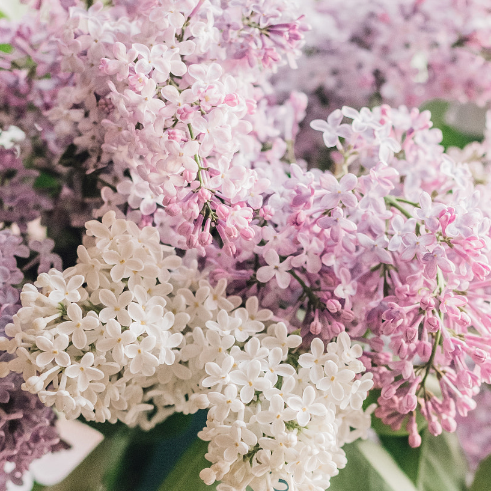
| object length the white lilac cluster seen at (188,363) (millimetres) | 124 |
